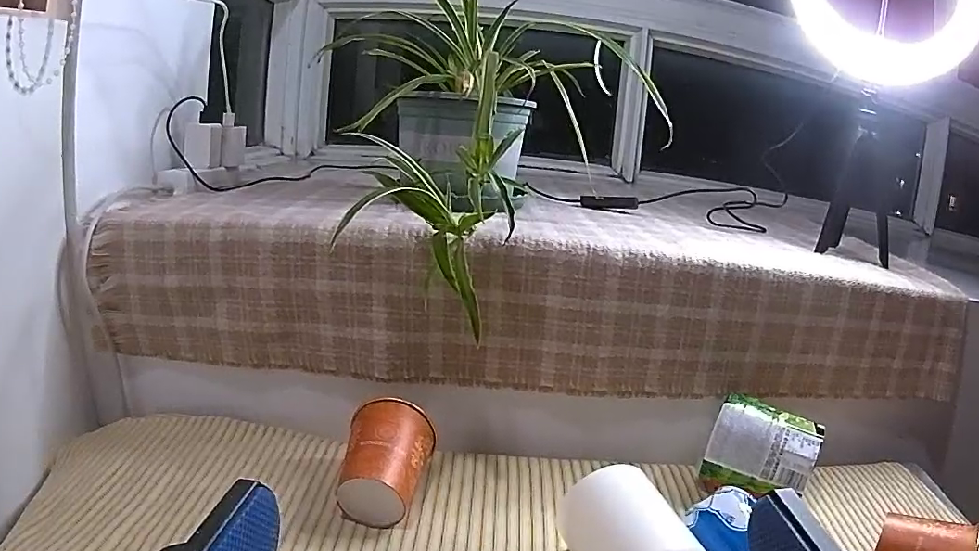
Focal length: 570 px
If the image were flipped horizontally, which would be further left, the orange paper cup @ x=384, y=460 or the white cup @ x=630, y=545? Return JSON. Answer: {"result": "the white cup"}
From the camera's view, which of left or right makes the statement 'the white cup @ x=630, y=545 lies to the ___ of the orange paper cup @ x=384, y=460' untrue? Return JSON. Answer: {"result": "left"}
